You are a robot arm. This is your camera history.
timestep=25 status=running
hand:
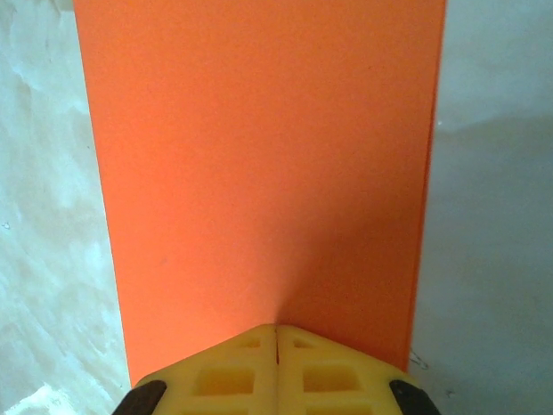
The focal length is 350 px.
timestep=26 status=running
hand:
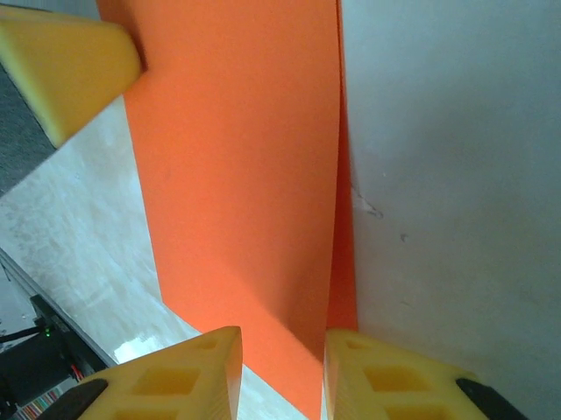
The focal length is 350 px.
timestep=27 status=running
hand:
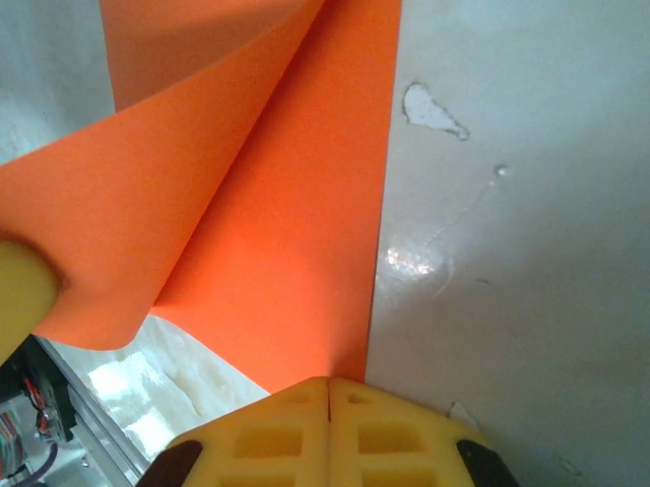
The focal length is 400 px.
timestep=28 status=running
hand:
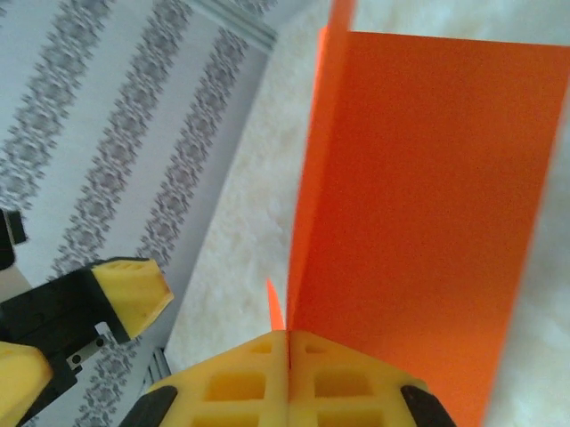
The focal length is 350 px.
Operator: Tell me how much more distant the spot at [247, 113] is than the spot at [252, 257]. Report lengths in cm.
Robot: 31.3
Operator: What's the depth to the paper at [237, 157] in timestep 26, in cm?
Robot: 10.3
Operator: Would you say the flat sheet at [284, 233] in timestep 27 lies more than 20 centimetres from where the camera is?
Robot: no
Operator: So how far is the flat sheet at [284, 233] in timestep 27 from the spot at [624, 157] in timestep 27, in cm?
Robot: 6.1
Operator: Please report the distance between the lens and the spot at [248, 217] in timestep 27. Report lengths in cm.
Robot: 9.4
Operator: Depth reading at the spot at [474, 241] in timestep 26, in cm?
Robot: 6.7
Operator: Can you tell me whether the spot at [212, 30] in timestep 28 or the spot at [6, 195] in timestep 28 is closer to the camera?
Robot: spot at [6, 195] in timestep 28
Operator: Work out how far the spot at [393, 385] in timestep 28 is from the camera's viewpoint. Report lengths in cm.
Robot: 6.4
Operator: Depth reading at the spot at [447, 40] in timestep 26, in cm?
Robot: 5.8
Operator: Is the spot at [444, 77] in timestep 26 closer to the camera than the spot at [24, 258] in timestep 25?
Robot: yes
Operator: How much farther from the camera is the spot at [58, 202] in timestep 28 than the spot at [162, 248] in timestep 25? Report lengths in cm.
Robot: 53.7
